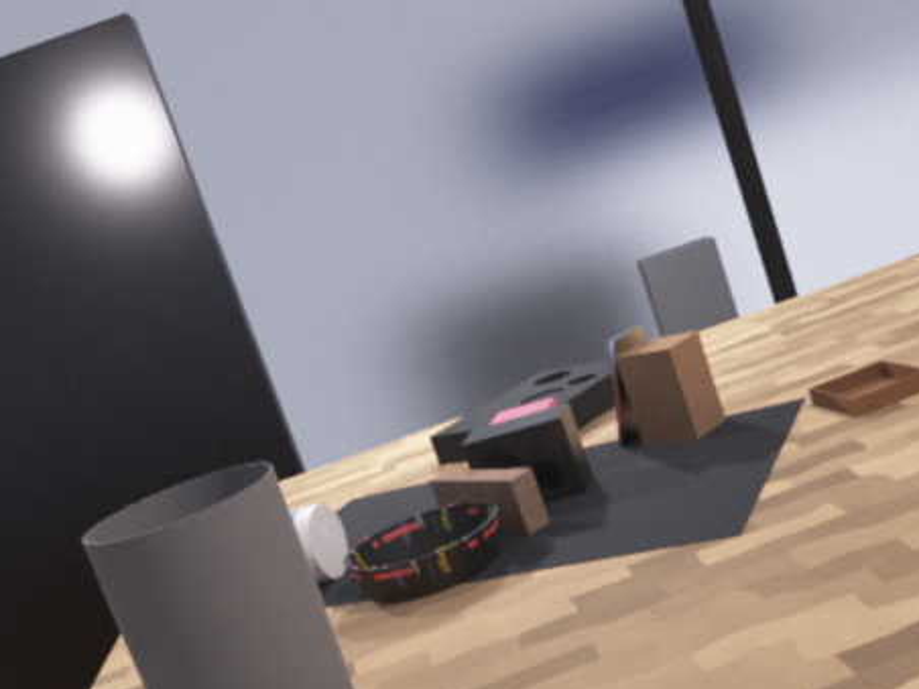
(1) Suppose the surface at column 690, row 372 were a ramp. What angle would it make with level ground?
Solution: 90 degrees.
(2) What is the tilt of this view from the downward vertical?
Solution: 82 degrees.
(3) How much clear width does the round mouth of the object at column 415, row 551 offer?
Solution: 11cm.
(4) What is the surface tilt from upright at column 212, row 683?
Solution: 1 degree.
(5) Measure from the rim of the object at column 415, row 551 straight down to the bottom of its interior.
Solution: 3cm.
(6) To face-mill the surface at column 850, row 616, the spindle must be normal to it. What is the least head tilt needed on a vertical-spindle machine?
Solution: 0 degrees.
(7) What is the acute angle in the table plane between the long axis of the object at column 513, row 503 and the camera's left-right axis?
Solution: 52 degrees.
